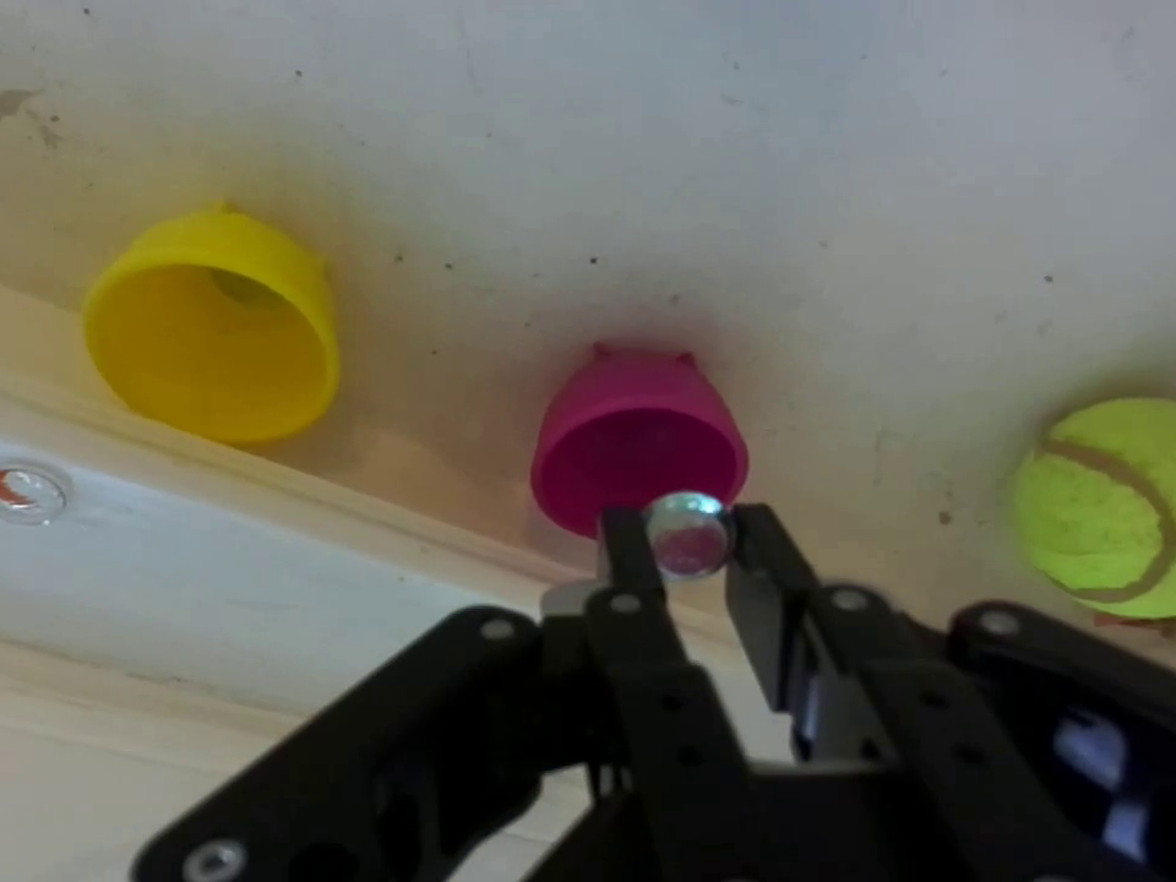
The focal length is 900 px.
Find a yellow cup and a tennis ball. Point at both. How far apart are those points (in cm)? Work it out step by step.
Yellow cup: pixel (206, 308), depth ≈ 23.1 cm
Tennis ball: pixel (1147, 516), depth ≈ 23.3 cm
Offset across the image ≈ 24.9 cm
Depth offset = 23.3 - 23.1 = 0.2 cm
Total distance = √(offset across the image² + depth offset²) = √(24.9² + 0.2²) = 24.9 cm
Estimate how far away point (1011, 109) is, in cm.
20.8
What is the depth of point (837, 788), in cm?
9.3
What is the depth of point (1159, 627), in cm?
34.3
